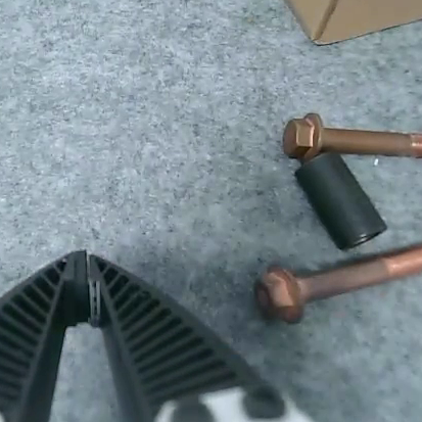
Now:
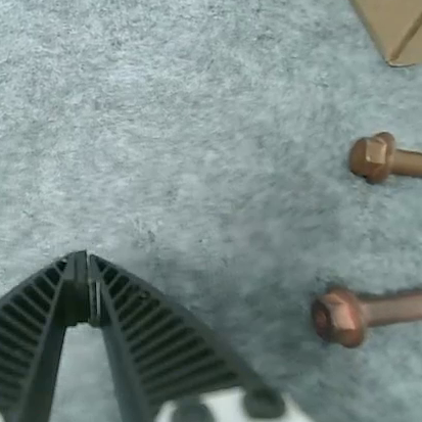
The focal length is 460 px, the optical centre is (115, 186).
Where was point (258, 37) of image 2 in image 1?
[187, 26]
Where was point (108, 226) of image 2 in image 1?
[51, 227]
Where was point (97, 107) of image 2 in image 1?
[32, 110]
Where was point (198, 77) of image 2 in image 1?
[131, 71]
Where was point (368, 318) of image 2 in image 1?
[306, 293]
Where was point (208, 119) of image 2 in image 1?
[144, 111]
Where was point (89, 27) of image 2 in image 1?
[19, 30]
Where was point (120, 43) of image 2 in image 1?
[51, 43]
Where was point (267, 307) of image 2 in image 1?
[211, 291]
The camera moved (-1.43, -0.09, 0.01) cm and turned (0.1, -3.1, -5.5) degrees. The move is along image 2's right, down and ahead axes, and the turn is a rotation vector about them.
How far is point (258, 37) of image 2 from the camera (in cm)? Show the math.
Match in image 1: (187, 26)
Lens distortion: small
With the camera's turn undone = (187, 26) rotated by (-0.1, 3.1, 5.5) degrees = (228, 34)
Parallax in x = 228 - 258 = -30 px
Pixels from centre = 228 - 115 = 113 px
Depth = (focal length × move right - pixels from centre × move ahead) / parallax = (460 × (-1.43) - 113 × 0.01) / (-30) = (-657.8 - 1.13) / (-30) = -658.93 / (-30) = 22.0 cm
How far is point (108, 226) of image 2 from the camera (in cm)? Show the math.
Match in image 1: (51, 227)
Lens distortion: small
With the camera's turn undone = (51, 227) rotated by (-0.1, 3.1, 5.5) degrees = (73, 222)
Parallax in x = 73 - 108 = -35 px
Pixels from centre = 73 - 115 = -42 px
Depth = (focal length × move right - pixels from centre × move ahead) / parallax = (460 × (-1.43) - (-42) × 0.01) / (-35) = (-657.8 - (-0.42)) / (-35) = -657.38 / (-35) = 18.8 cm
